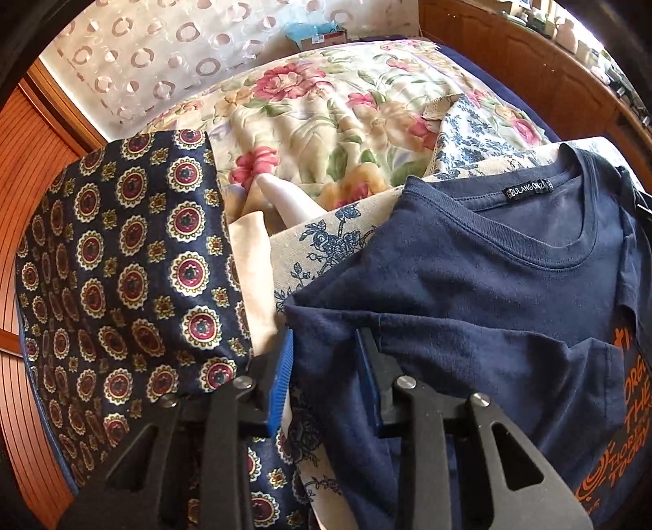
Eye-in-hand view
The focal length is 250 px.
How far into the scene is the point at column 426, row 476, counting from the camera?
=> I'd say 35 mm.
Depth-wise, the point at column 507, row 365 or the point at column 476, row 247: which comes first?
=> The point at column 507, row 365 is in front.
Is the point at column 507, row 184 further back in the scene than the point at column 407, row 129? Yes or no?
=> No
is the point at column 498, row 369 nearer to camera compared to the point at column 390, row 65
Yes or no?
=> Yes
Now find how far the point at column 390, row 65 is from the point at column 507, row 365.
=> Roughly 946 mm in a straight line.
Can you estimate how far the point at column 507, row 184 is from the point at column 498, row 369?
=> ~116 mm
